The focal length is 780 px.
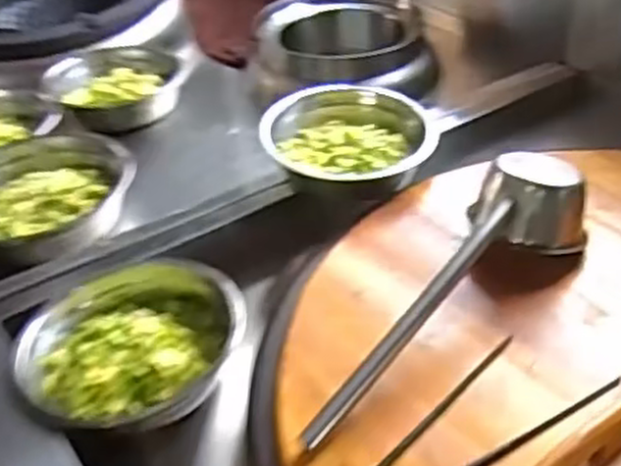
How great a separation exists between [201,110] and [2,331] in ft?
6.247

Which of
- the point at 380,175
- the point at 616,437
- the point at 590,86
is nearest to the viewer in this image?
the point at 616,437

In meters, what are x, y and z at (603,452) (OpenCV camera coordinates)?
(0.249, 0.186, 0.655)

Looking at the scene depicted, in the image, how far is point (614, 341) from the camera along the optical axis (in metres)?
0.776

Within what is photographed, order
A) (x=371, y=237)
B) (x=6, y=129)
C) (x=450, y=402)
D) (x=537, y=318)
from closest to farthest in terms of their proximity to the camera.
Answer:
1. (x=450, y=402)
2. (x=537, y=318)
3. (x=371, y=237)
4. (x=6, y=129)

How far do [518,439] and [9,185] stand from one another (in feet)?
2.469

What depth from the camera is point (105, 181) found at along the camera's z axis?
43.84 inches

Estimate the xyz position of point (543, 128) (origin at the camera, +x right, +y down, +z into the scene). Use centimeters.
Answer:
(45.9, -20.7, 150.9)

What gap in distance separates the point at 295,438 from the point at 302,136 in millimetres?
502

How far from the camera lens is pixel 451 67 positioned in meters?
1.662

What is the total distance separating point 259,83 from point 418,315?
74.1 cm

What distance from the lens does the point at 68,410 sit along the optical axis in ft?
2.724

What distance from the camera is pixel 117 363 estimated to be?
2.743 ft

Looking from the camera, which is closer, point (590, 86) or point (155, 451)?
point (155, 451)

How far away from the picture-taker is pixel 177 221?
3.357 feet

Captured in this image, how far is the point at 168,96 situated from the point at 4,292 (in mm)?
503

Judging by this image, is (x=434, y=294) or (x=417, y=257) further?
(x=417, y=257)

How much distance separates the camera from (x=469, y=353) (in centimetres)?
78.7

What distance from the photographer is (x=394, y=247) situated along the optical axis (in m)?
0.914

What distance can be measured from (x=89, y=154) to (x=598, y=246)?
27.04 inches

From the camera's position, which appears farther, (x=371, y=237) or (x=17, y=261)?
(x=17, y=261)

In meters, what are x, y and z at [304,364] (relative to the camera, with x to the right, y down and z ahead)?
(-0.005, 0.131, 0.787)

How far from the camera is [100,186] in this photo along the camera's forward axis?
3.578ft
